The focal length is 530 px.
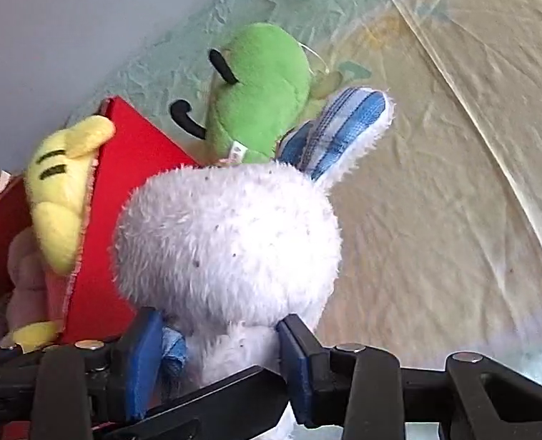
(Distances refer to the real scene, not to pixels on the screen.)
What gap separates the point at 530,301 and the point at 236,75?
253 millimetres

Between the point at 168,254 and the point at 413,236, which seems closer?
the point at 168,254

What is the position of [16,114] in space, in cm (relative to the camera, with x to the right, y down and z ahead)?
(-44.2, -18.2, 84.2)

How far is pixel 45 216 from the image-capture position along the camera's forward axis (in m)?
0.254

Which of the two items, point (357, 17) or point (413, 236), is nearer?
point (413, 236)

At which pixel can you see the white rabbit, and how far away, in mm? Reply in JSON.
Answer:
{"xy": [229, 240], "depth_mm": 131}

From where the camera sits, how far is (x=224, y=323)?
0.429 feet

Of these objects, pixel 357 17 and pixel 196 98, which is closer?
pixel 357 17

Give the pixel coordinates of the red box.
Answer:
[102,242]

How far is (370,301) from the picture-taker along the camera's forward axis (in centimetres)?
28.7

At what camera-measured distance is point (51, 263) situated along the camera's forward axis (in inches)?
9.98

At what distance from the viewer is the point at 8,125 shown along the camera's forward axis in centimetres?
85.8

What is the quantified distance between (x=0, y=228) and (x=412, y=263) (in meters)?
0.330

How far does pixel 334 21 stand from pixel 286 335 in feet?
1.321

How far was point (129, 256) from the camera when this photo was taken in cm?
14.2

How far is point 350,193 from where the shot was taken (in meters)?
0.341

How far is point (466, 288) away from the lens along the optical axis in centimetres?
25.4

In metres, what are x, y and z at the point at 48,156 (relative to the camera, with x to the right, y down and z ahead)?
(-0.126, -0.036, 0.285)

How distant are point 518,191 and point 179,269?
0.666 feet
